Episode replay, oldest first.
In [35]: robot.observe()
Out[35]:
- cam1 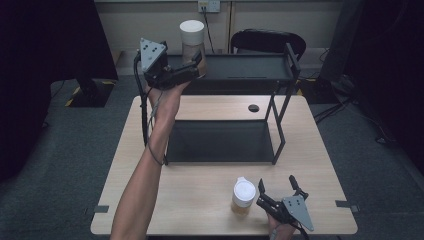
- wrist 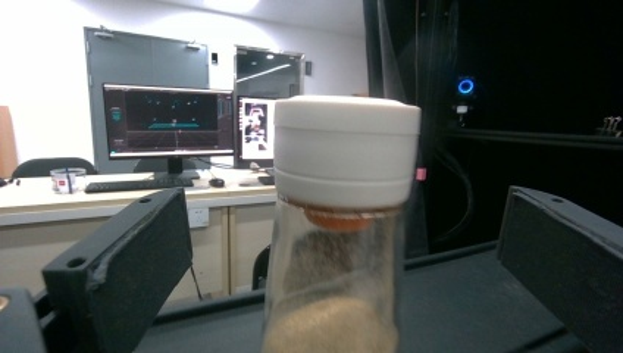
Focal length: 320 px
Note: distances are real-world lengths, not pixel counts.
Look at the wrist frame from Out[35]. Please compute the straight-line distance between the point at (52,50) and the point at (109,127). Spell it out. Two hundred sixteen centimetres.
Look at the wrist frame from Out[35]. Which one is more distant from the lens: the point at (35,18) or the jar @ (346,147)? The point at (35,18).
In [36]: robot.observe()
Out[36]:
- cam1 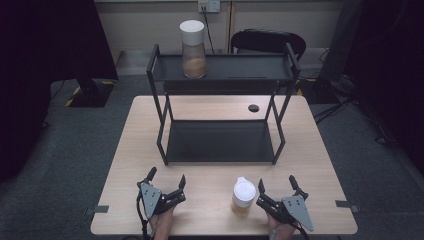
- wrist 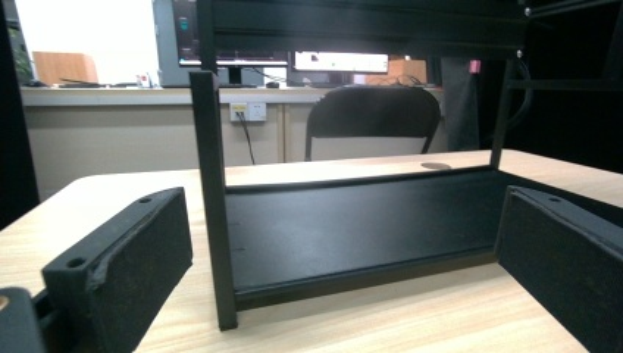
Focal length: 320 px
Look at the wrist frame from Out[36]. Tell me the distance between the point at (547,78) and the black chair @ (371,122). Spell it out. Ninety-one centimetres.
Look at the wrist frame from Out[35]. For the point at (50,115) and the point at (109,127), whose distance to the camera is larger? The point at (50,115).
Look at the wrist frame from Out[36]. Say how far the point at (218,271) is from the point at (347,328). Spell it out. Seven centimetres.
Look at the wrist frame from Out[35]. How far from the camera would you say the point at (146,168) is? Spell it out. One hundred ninety-five centimetres.
